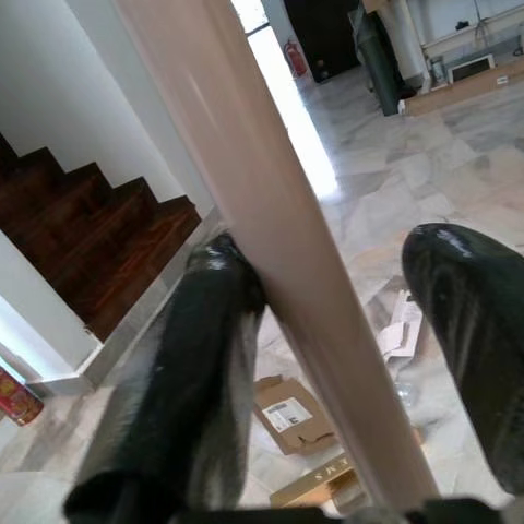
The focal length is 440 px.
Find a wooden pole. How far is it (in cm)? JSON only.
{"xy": [272, 229], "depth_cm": 8.7}
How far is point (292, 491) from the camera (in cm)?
88.8
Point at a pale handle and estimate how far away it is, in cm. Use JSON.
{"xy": [272, 251], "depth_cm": 8.9}
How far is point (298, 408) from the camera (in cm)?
106.4
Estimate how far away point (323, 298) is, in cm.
9.3
